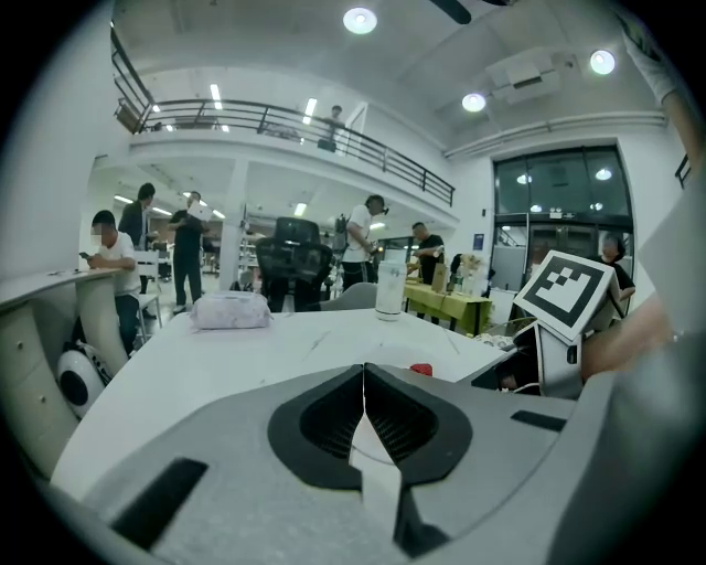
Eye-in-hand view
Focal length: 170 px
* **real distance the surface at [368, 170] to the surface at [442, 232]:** 333 centimeters
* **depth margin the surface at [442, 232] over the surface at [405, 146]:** 135 centimeters
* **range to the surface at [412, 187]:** 345 centimeters
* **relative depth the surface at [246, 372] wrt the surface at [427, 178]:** -384 centimeters
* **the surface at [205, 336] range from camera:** 25 centimeters
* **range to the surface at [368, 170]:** 290 centimeters
